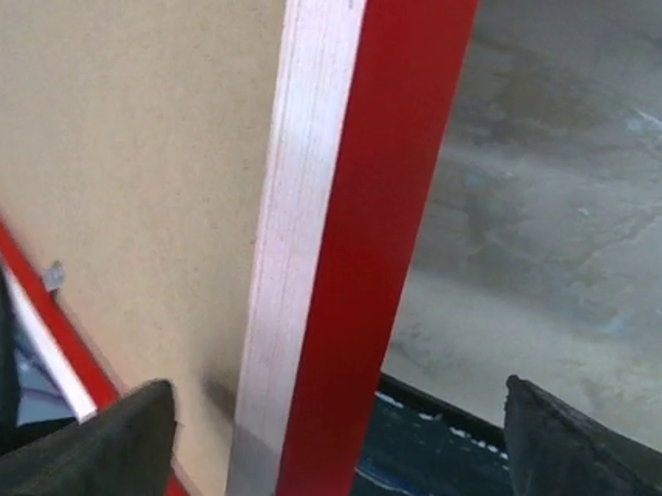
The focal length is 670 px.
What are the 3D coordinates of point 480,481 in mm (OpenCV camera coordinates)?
(80, 125, 351)

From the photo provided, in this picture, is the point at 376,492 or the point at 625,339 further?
the point at 376,492

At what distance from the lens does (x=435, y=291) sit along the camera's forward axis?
31.2cm

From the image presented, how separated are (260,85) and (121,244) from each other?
8.2cm

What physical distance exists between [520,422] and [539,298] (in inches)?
6.42

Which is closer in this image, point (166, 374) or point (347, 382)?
point (347, 382)

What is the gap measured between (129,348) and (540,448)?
124 mm

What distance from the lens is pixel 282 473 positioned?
0.12 m

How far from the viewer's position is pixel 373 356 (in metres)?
0.11

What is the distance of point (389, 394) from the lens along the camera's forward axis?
1.194 ft

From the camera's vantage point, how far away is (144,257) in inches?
6.89

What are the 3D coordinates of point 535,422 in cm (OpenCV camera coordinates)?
(3.6, 3.1, 11.7)

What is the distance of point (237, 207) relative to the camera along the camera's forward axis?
0.443 ft

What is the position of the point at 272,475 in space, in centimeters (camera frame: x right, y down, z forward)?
(-1.0, 4.0, 11.8)

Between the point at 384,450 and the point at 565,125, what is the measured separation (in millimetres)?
221

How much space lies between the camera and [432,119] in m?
0.09

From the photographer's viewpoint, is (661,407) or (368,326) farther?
(661,407)

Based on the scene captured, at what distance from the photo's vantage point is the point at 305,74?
88mm

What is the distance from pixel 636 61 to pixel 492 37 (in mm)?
51

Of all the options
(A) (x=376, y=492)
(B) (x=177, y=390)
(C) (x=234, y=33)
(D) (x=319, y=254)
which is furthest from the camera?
(A) (x=376, y=492)

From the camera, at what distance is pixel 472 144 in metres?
0.27

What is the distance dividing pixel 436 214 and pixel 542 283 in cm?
5.4

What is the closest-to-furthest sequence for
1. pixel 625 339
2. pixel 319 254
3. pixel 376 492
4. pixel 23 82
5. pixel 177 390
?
pixel 319 254
pixel 177 390
pixel 23 82
pixel 625 339
pixel 376 492
